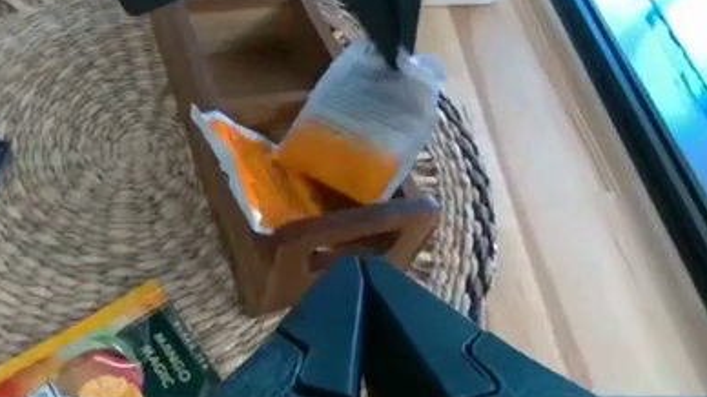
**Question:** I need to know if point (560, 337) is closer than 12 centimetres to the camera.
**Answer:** no

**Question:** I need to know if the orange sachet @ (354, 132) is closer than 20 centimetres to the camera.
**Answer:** no

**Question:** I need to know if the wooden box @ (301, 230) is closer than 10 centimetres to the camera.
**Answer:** no

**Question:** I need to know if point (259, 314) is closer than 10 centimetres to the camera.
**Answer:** no

